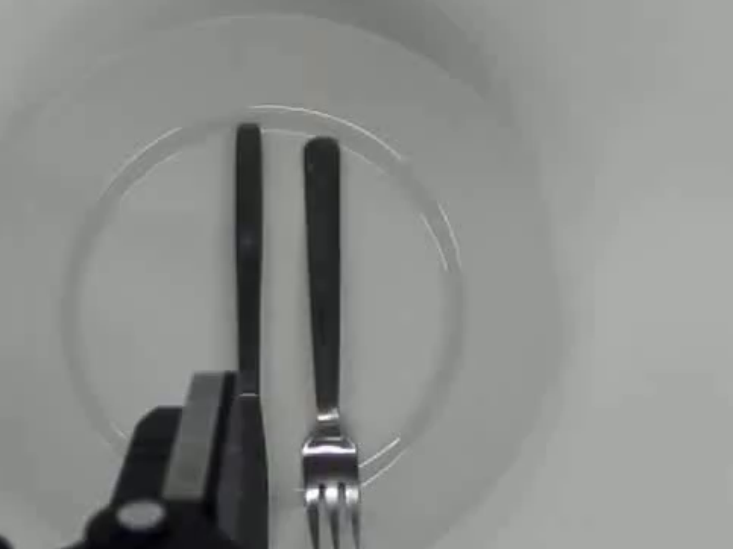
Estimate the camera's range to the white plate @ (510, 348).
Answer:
Approximately 18.9 in.
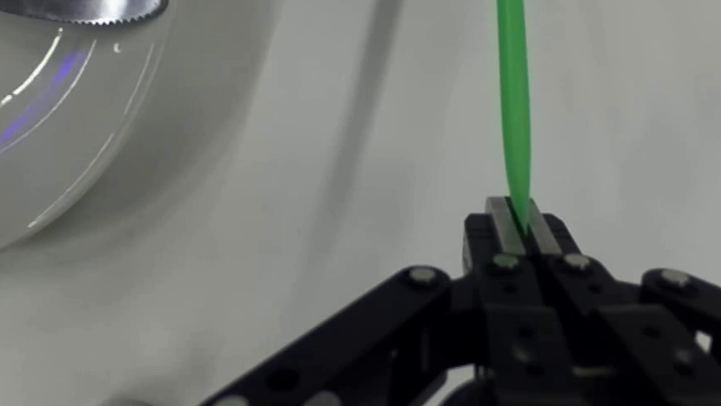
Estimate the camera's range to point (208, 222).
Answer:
Approximately 9.2 in.
